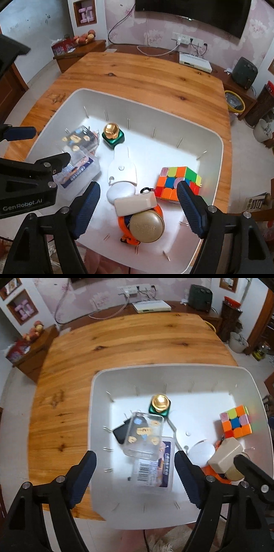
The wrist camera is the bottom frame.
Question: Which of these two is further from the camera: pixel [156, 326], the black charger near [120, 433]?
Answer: It would be pixel [156, 326].

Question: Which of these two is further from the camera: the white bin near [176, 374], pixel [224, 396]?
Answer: It would be pixel [224, 396].

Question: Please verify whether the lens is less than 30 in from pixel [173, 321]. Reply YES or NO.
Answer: YES.

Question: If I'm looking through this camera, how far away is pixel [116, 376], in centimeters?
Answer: Depth: 21.4 cm.

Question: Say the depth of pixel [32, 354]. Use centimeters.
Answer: The depth is 78.2 cm.

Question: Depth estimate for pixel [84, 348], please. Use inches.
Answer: The depth is 13.9 in.

